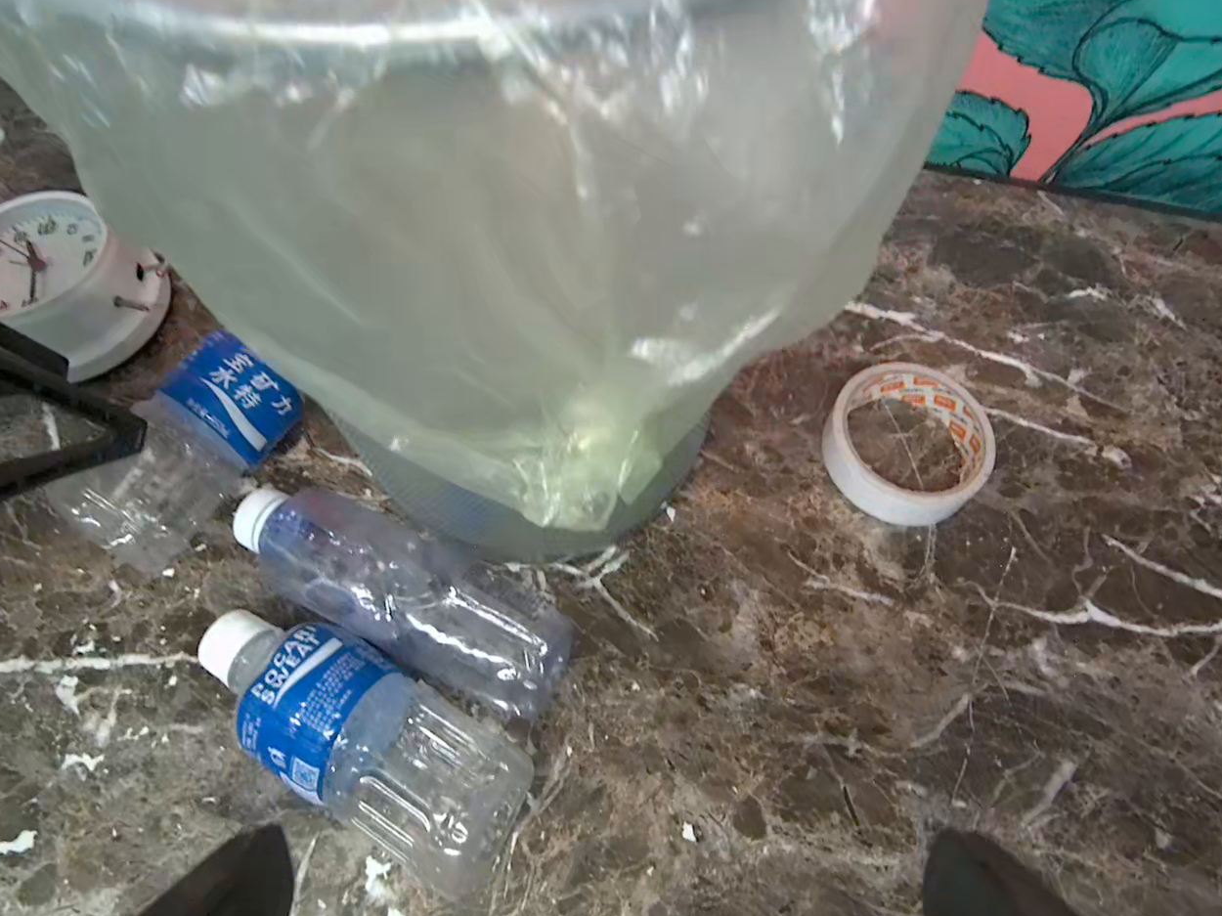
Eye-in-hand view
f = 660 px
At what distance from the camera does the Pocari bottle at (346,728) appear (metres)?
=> 0.273 metres
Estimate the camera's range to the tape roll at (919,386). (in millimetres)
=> 405 millimetres
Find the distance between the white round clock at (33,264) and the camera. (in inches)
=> 16.2 inches
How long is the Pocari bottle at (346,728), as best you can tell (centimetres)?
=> 16.5 centimetres
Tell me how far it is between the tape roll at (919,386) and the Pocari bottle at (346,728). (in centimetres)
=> 36.3 centimetres
